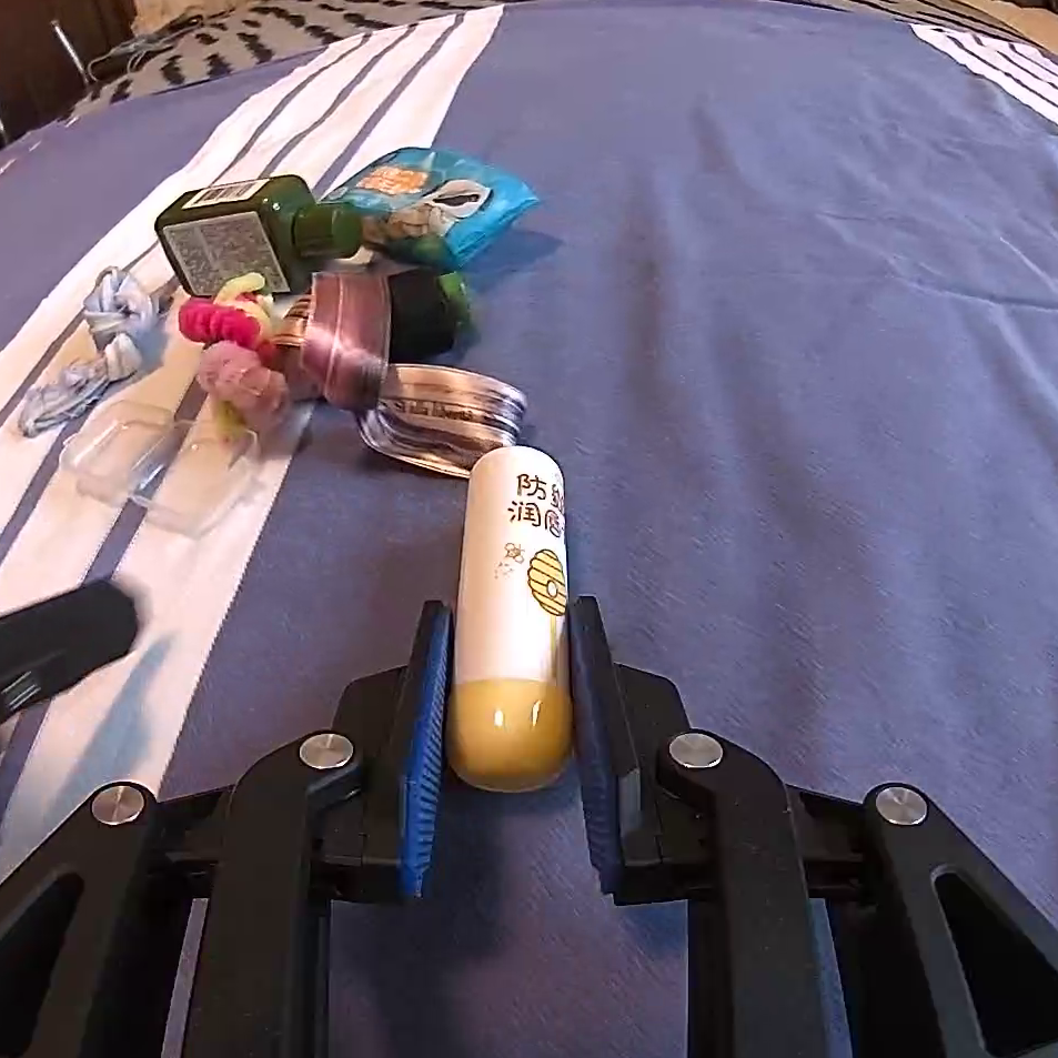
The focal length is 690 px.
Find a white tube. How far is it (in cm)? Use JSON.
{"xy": [512, 681], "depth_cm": 10.0}
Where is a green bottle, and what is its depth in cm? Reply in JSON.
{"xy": [265, 225], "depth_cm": 21.5}
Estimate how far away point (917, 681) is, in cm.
10.6
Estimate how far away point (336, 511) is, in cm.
16.2
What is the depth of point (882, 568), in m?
0.125
